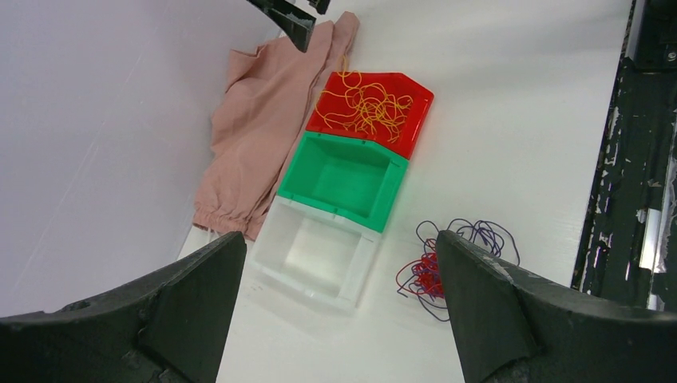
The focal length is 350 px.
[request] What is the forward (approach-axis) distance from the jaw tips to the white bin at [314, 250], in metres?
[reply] approximately 0.217 metres
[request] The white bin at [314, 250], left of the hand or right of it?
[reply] left
